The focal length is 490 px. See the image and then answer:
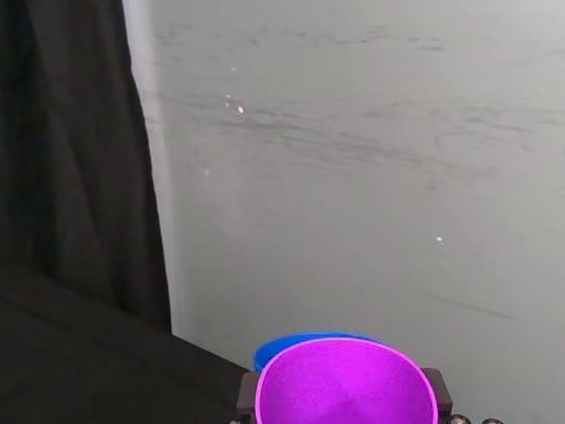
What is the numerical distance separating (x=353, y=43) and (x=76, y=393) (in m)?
0.498

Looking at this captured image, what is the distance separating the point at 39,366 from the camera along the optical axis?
501 millimetres

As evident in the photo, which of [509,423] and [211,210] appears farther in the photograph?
[211,210]

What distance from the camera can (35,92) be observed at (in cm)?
74.3

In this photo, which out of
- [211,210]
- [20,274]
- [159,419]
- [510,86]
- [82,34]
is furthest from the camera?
[211,210]

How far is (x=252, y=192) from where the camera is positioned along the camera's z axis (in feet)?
2.634

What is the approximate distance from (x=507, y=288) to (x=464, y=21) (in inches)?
12.75

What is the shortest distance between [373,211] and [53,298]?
0.431 meters

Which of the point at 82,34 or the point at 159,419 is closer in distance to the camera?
the point at 159,419

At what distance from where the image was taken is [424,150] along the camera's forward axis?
0.607 meters

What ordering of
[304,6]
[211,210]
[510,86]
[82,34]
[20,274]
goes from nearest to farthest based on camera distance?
[510,86] → [304,6] → [20,274] → [82,34] → [211,210]

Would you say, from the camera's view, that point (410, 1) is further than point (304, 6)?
No

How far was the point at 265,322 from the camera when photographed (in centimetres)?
89.7

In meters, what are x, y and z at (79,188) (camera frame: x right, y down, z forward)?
(-0.334, -0.038, 0.824)

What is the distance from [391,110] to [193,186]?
0.401 metres

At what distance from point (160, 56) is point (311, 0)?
300mm

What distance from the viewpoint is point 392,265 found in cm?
69.2

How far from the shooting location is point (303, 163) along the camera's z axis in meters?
0.722

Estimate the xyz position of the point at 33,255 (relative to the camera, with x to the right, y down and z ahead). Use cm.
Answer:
(-40.3, 7.0, 80.7)

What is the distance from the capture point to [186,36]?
2.524 feet

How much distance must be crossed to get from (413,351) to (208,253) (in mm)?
409

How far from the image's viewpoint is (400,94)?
60.1 cm

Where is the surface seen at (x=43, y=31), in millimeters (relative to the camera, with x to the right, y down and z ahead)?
(-341, -257, 722)
